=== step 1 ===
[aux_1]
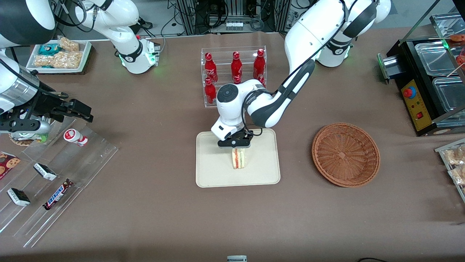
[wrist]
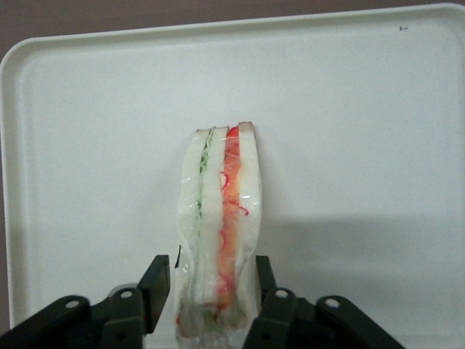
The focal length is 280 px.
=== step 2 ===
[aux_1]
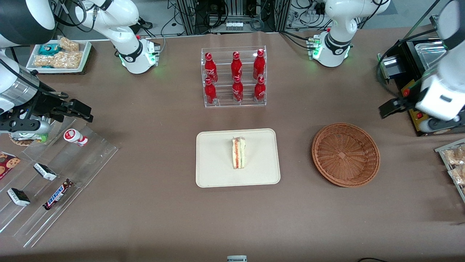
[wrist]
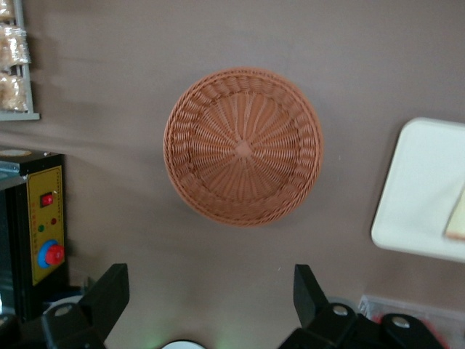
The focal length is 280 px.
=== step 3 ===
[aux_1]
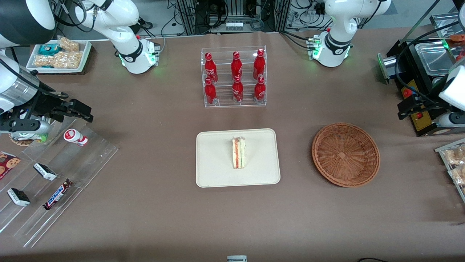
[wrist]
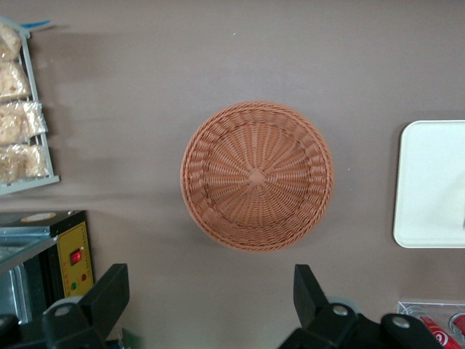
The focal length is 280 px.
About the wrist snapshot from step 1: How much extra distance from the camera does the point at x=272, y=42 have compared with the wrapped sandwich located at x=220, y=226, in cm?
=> 6.8 cm
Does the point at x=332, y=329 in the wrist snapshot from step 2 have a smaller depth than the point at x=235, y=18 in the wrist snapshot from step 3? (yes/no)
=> Yes
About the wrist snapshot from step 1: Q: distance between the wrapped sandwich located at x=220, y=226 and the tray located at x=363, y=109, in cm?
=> 14.7 cm
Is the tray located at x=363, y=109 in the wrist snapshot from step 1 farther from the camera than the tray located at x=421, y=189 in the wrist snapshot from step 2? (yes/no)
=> No
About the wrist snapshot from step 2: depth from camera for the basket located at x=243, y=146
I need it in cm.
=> 56.3 cm
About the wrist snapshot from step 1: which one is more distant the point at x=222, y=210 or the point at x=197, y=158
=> The point at x=197, y=158
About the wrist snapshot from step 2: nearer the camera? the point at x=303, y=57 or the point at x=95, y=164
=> The point at x=303, y=57
